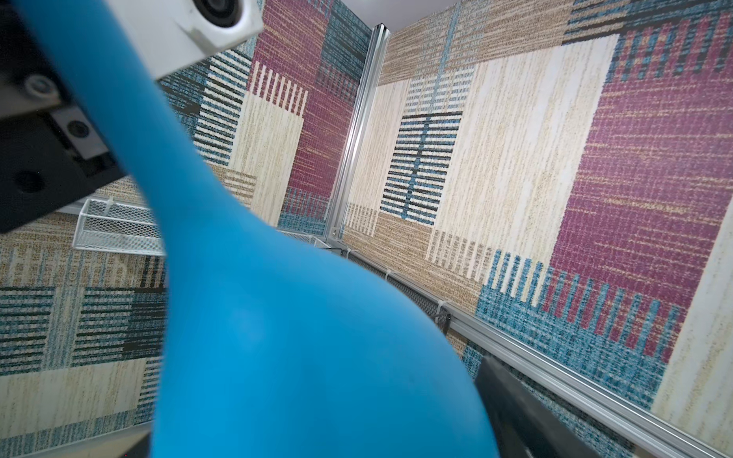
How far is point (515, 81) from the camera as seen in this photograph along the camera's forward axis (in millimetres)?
447

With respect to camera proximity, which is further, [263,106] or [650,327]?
[263,106]

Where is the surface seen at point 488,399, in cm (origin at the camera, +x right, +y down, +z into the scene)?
(4.0, 5.2, 8.9)

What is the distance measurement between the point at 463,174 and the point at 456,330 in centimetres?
26.0

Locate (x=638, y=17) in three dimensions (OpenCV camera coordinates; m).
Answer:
(0.345, -0.252, 0.345)

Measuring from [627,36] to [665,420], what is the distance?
435 mm

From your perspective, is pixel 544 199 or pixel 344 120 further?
pixel 344 120

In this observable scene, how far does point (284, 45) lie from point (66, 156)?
59.8 cm

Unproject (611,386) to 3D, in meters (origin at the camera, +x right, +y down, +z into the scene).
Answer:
(0.303, 0.183, 0.340)

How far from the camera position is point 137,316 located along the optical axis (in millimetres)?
517

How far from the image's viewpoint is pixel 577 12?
0.392 m

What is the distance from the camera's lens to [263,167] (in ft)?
1.996

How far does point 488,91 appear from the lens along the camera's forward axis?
18.88 inches

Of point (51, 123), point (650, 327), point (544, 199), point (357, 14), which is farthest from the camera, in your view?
point (357, 14)

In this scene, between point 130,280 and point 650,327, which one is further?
point 130,280

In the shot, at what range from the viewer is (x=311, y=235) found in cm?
72.2

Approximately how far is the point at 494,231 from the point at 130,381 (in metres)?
0.759

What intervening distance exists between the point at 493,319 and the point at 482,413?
1.379 feet

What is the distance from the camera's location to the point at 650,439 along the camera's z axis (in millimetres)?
283

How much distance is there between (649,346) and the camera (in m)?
0.320

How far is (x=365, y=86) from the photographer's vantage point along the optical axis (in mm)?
720

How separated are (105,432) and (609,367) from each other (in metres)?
0.875

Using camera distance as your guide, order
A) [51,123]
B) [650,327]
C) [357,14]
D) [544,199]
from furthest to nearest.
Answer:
[357,14] > [544,199] > [650,327] > [51,123]
